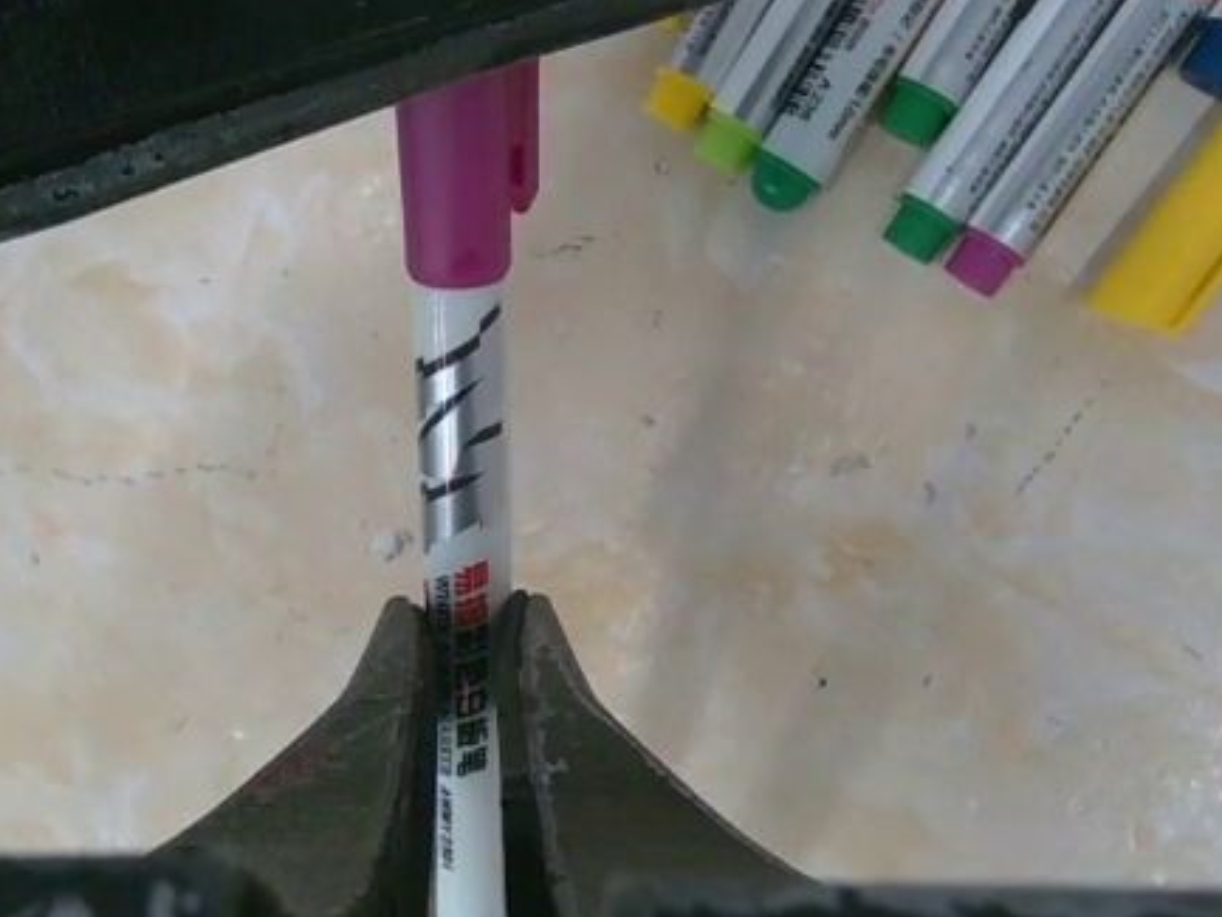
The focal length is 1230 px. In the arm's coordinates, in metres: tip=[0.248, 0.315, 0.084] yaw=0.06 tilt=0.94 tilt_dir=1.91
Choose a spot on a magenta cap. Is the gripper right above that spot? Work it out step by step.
Magenta cap: pixel (467, 122)
Spot straight below the gripper: (626, 579)
Offset right in the picture ≈ 0.012 m, after correcting for the viewing angle (in raw pixels, the point is left of the landing spot)
Offset up in the picture ≈ 0.050 m
Picture right, in the arm's axes = (cos(yaw), sin(yaw)) = (cos(0.06), sin(0.06)) = (0.998, 0.060)
Picture up, in the arm's axes = (-sin(yaw), cos(yaw)) = (-0.060, 0.998)
Move = offset right × picture right + offset up × picture up = 0.012 × (0.998, 0.060) + 0.050 × (-0.060, 0.998) = (0.009, 0.051) m
Target = tip + move = (0.248, 0.315) + (0.009, 0.051) = (0.257, 0.366) m
Distance to move = √(0.009² + 0.051²) = 0.052 m
Lined up (within 0.02 m)? 0.052 ≥ 0.02, so no
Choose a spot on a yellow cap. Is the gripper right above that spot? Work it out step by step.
Yellow cap: pixel (1183, 255)
Spot straight below the gripper: (626, 579)
Offset right in the picture ≈ 0.085 m
Offset up in the picture ≈ 0.050 m
Picture right, in the arm's axes = (cos(yaw), sin(yaw)) = (cos(0.06), sin(0.06)) = (0.998, 0.060)
Picture up, in the arm's axes = (-sin(yaw), cos(yaw)) = (-0.060, 0.998)
Move = offset right × picture right + offset up × picture up = 0.085 × (0.998, 0.060) + 0.050 × (-0.060, 0.998) = (0.082, 0.055) m
Target = tip + move = (0.248, 0.315) + (0.082, 0.055) = (0.330, 0.370) m
Distance to move = √(0.082² + 0.055²) = 0.099 m
Lined up (within 0.02 m)? 0.099 ≥ 0.02, so no
